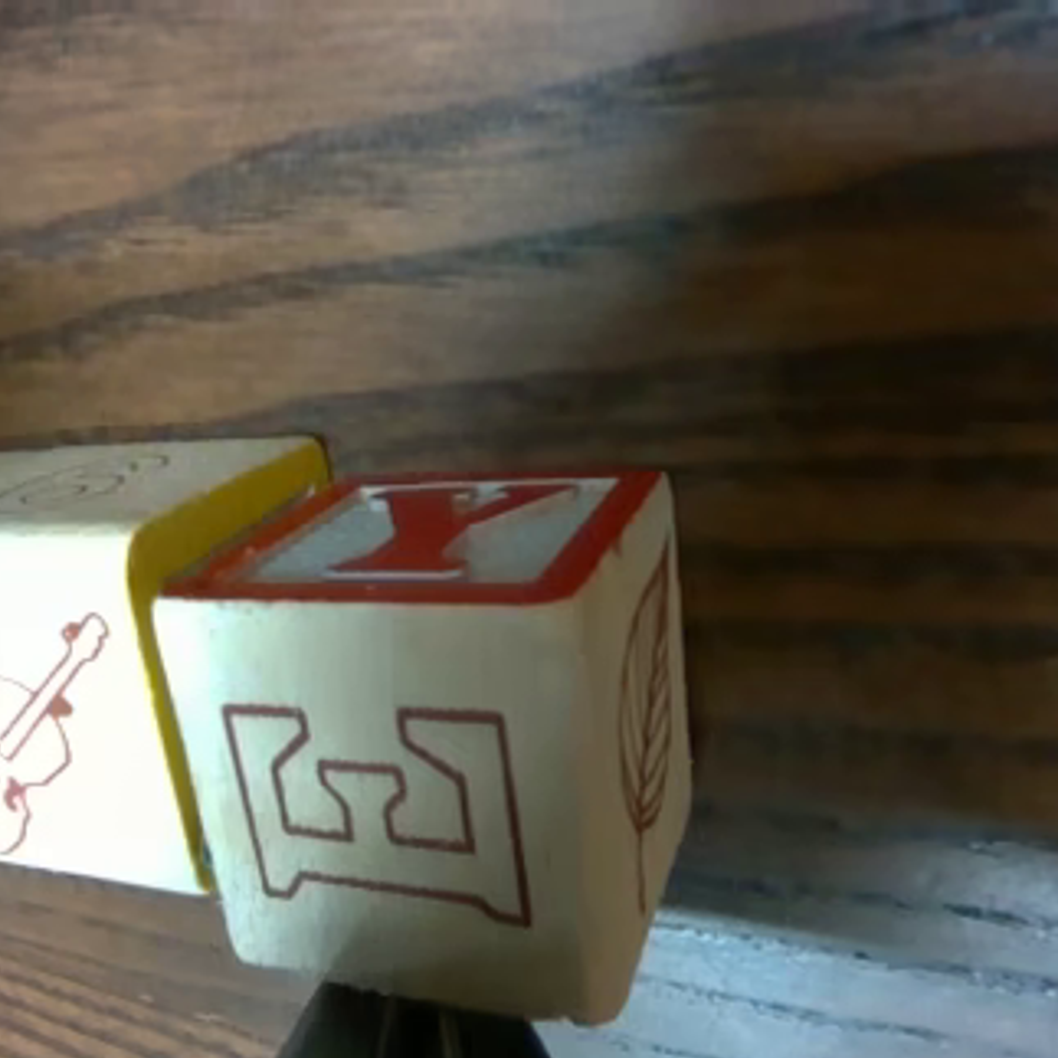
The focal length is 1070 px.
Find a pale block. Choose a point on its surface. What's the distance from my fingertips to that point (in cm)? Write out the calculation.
Where the fingertips would meet: pixel (407, 975), depth ≈ 9.5 cm
Pale block: pixel (424, 650), depth ≈ 6.4 cm
Ahead = object depth - fingertip depth = 6.4 - 9.5 = -3.1 cm
Right of the fingertips ≈ 0.1 cm
Down from the fingertips ≈ -3.1 cm
Straight-line distance = √(ahead² + right² + down²) = √((-3.1)² + 0.1² + (-3.1)²) = 4.4 cm
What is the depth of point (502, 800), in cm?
6.5
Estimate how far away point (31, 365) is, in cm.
10.7
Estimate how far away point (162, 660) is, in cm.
7.6
